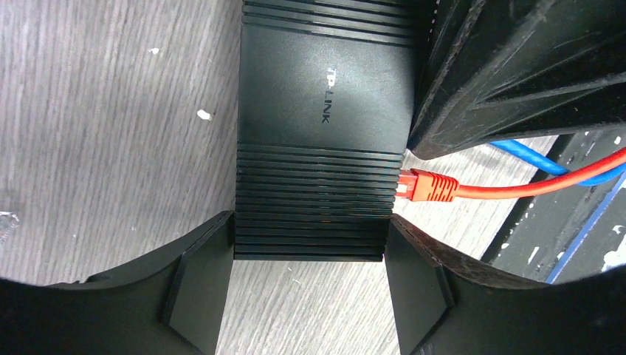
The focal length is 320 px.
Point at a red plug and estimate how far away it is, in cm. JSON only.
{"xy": [427, 186], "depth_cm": 14.3}
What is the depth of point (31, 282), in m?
0.140
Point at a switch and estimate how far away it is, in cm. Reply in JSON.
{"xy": [317, 111], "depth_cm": 11.5}
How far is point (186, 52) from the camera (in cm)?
12.3
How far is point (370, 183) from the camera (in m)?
0.127
